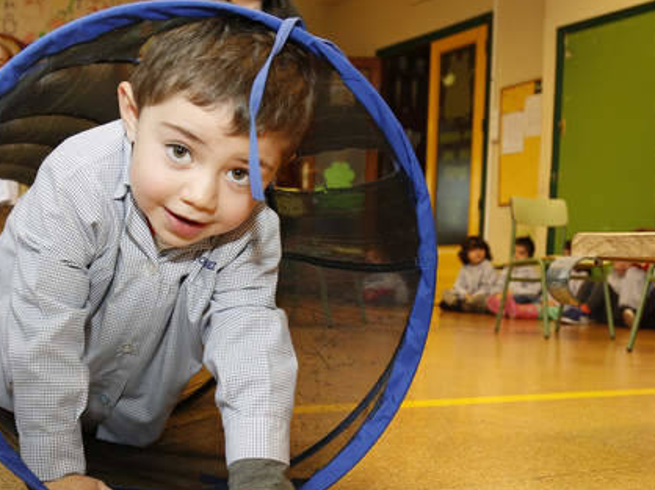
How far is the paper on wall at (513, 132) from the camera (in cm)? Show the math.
Endpoints: (513, 112), (513, 153)
Actual size ≈ 31.3 cm
Apparent size = 153 - 112 = 41 px
Focal length ≈ 800 px
Distance from the camera = focal length × actual size / apparent size = 800 × 31.3 / 41 = 610.7 cm
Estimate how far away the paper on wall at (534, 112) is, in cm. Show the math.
Endpoints: (532, 94), (532, 136)
Actual size ≈ 30.6 cm
Apparent size = 136 - 94 = 42 px
Distance from the camera = focal length × actual size / apparent size = 800 × 30.6 / 42 = 582.9 cm
